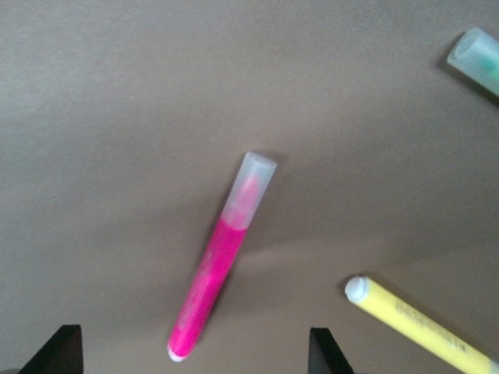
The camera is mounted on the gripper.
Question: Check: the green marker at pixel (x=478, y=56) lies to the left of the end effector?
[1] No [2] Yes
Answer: [1] No

